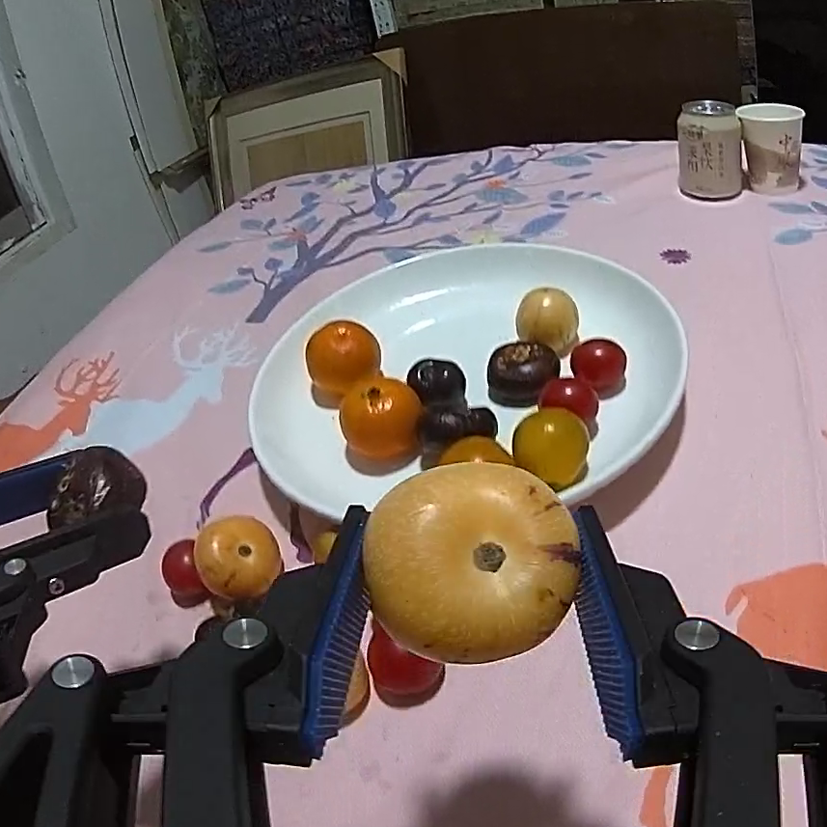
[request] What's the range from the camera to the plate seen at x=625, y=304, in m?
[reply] Looks like 0.375 meters.
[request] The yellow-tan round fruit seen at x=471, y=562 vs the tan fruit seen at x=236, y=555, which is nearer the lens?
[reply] The yellow-tan round fruit is closer.
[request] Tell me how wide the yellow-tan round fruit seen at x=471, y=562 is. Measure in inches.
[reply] I'd say 1.5 inches.
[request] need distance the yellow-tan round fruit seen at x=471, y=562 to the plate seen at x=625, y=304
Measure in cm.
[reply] approx 30.3 centimeters
